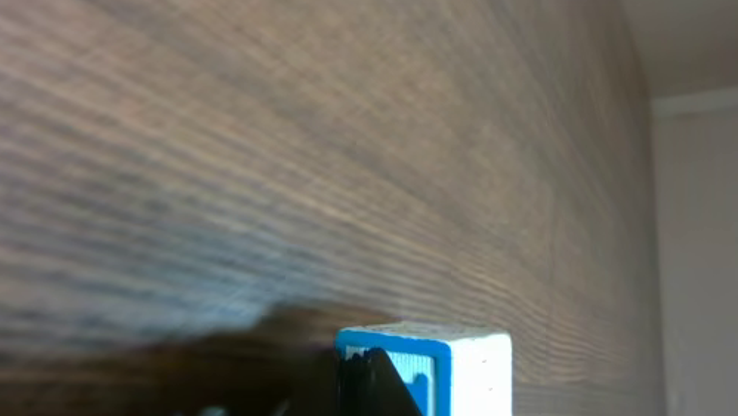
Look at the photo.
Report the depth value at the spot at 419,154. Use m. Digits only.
0.147

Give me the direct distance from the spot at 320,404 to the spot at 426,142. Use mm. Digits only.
98

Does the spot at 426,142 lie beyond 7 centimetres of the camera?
yes

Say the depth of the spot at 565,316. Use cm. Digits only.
26.0

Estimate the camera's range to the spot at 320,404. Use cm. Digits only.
6.9

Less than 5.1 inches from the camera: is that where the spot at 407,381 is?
yes

